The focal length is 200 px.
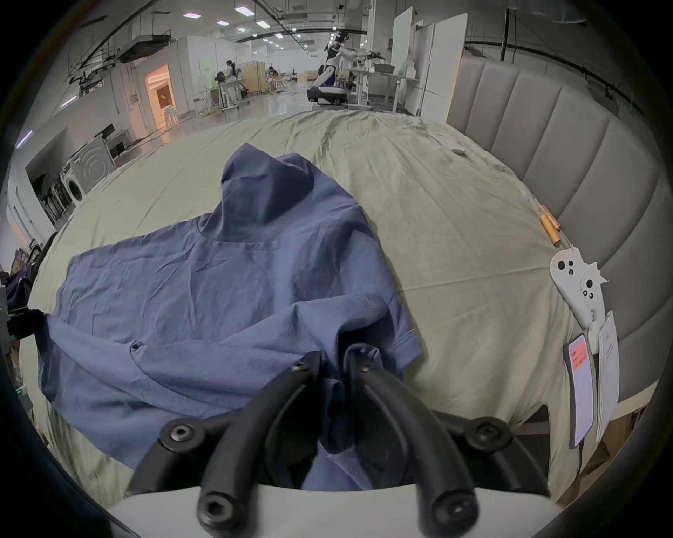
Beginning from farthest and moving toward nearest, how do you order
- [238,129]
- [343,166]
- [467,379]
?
[238,129] → [343,166] → [467,379]

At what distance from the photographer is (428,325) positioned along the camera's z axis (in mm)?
117

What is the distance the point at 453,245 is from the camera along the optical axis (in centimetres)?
14.7

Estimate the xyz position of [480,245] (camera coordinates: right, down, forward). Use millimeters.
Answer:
(127, -22, 146)

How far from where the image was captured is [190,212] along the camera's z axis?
0.21 m

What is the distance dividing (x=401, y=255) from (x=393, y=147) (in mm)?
184

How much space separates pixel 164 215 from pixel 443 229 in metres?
0.36

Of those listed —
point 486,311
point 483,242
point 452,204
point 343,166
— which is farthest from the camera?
point 343,166

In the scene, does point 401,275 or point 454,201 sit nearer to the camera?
point 401,275

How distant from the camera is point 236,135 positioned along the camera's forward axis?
351 mm

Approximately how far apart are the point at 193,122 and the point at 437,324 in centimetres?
652.4

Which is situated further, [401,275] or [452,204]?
[452,204]

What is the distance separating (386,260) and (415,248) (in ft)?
0.09

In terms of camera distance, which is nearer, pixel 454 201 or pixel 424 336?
pixel 424 336

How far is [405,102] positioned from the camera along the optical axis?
189.9 cm

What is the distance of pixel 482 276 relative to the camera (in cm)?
13.1

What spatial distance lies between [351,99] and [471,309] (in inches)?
117.27

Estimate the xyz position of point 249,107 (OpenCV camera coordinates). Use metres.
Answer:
(-1.683, -3.116, 2.750)

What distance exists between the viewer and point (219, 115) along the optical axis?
303.6 centimetres

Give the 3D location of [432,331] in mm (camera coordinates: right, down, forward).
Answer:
(61, 40, 114)

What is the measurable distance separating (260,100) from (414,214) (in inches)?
185.76

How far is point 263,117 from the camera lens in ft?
1.30

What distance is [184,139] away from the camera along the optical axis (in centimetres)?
49.6
